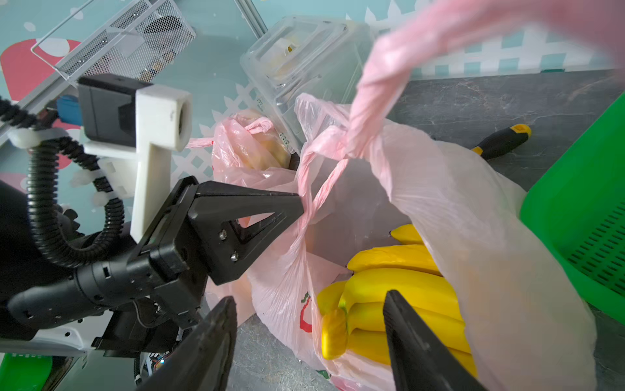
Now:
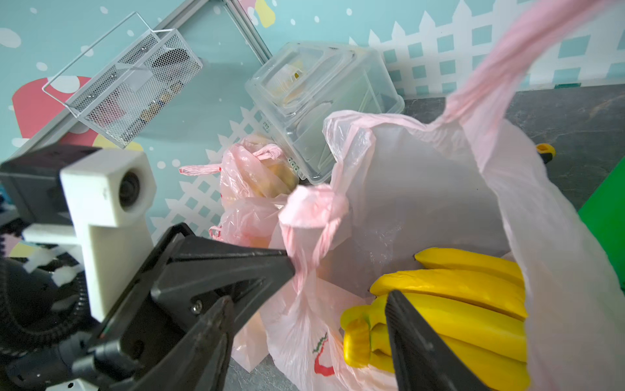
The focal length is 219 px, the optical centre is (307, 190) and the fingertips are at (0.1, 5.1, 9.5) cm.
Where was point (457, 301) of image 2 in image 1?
[426, 273]
